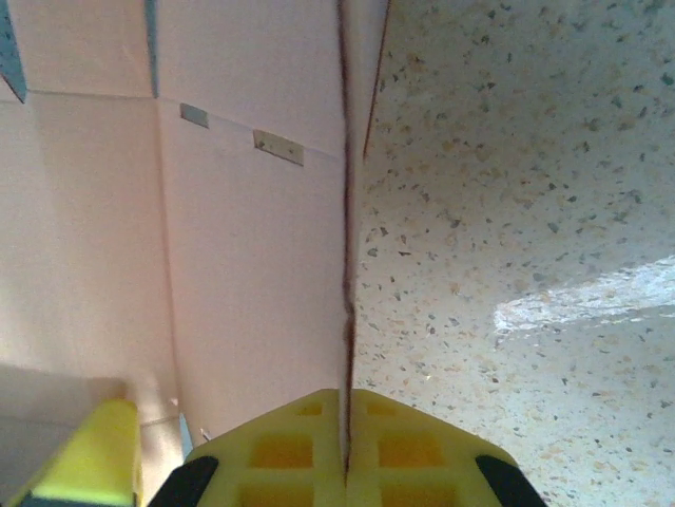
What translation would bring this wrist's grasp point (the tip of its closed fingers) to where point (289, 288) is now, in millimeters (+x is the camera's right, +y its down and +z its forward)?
(-18, -24, 50)

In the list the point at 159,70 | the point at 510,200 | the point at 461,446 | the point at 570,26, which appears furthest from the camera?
the point at 159,70

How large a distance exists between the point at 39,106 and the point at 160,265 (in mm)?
70

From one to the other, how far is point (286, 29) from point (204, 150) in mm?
50

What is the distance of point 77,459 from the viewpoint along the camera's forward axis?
0.16 metres

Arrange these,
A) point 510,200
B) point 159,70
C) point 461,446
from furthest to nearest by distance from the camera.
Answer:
point 159,70, point 510,200, point 461,446

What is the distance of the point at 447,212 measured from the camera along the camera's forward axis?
0.12 m

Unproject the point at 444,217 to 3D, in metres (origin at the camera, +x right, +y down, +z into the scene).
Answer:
(0.032, -0.012, 0.124)

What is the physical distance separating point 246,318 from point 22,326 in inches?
3.69

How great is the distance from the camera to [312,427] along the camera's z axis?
0.239 feet

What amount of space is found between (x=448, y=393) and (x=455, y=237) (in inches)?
2.60

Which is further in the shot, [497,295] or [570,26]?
[497,295]

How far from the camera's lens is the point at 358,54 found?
112mm

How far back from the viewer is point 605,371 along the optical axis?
120 mm

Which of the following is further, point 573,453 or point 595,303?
point 573,453

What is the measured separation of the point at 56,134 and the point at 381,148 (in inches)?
4.58

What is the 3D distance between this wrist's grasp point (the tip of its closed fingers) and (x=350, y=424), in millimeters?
20

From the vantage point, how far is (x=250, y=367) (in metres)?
0.16

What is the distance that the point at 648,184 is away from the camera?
94 mm

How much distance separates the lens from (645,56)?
8.4cm

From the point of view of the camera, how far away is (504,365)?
0.452 feet

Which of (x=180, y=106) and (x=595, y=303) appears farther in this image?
(x=180, y=106)

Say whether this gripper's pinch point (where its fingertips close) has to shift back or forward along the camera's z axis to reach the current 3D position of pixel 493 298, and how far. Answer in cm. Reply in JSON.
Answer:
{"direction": "forward", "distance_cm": 3.5}

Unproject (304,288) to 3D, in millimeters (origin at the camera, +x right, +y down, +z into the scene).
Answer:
(-12, 11, 140)

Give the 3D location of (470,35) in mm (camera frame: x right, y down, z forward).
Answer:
(32, -53, 98)

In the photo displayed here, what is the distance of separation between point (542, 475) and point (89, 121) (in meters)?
0.21

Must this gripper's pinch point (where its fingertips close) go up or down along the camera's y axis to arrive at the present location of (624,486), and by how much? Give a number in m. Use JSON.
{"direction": "down", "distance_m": 0.041}
